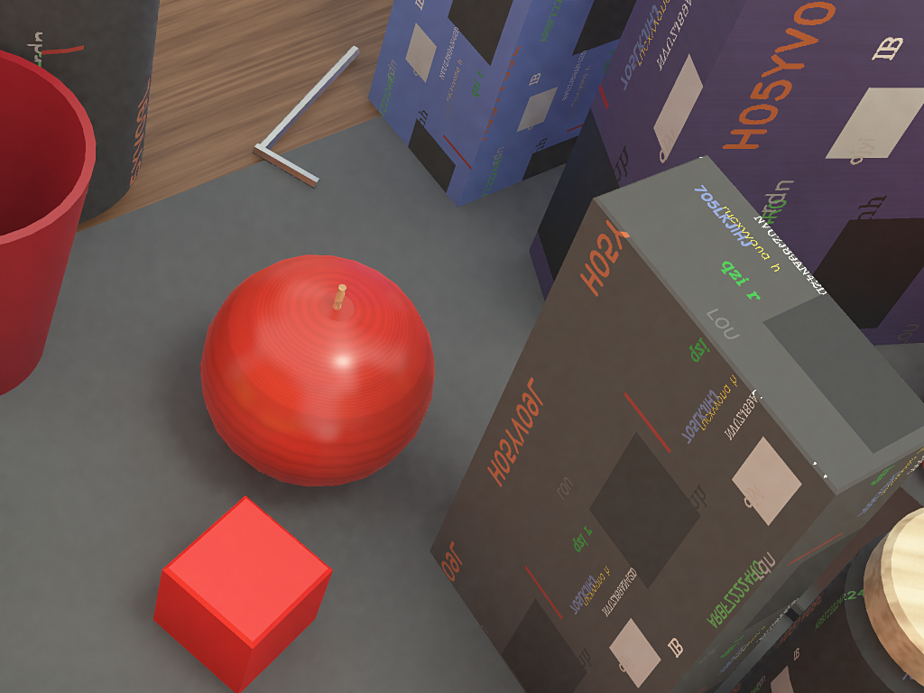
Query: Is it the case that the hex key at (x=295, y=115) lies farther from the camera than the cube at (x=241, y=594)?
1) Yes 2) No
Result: 1) Yes
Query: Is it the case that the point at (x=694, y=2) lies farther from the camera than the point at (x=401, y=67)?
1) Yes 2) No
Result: 2) No
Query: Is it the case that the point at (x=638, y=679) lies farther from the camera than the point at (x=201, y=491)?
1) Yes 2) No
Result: 2) No
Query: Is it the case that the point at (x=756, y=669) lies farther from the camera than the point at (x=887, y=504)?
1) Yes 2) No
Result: 2) No
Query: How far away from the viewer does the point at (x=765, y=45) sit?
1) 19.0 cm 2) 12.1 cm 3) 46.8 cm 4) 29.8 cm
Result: 3) 46.8 cm
